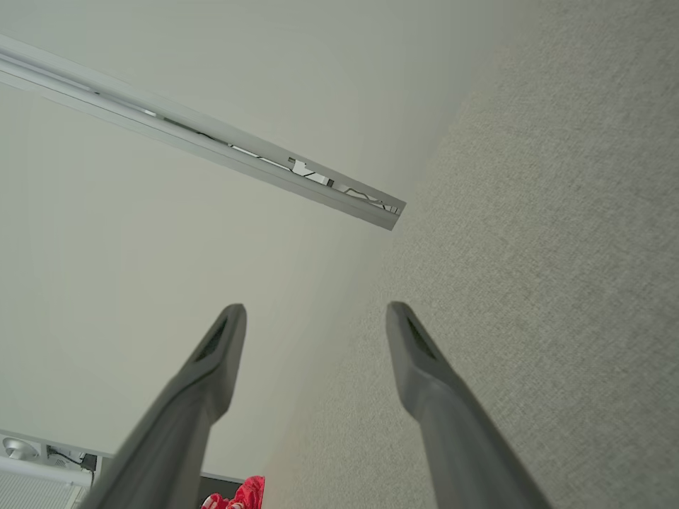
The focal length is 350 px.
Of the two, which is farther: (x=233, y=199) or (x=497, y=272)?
(x=233, y=199)

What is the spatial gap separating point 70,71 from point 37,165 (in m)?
0.192

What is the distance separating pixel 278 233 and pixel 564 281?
60.6 cm

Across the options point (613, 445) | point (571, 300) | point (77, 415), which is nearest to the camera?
point (613, 445)

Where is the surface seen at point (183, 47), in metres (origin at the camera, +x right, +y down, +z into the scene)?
(-0.260, -0.345, 0.585)

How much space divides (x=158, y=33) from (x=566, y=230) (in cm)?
66.3

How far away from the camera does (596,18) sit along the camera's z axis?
0.775 ft

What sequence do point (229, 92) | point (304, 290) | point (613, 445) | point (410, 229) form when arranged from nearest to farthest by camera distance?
point (613, 445) → point (410, 229) → point (229, 92) → point (304, 290)

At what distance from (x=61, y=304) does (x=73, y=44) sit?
1.794 feet

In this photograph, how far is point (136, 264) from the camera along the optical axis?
73.4 cm

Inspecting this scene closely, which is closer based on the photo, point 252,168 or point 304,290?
point 252,168

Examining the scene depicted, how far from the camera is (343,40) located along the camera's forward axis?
0.604 m

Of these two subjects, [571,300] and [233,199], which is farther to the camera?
[233,199]

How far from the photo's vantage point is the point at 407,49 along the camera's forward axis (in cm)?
61.9

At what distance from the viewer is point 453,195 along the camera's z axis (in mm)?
322

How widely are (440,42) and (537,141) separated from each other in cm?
47.0

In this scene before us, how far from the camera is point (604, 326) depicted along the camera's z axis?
156 mm

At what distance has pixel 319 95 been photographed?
0.639m

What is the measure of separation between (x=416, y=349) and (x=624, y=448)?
113 mm

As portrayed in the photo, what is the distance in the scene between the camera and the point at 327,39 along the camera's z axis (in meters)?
0.602

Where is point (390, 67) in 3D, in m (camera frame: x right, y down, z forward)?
(0.086, -0.318, 0.629)

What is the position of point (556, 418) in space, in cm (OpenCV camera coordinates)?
(9.8, 7.4, 15.9)

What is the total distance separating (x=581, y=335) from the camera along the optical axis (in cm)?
16.3
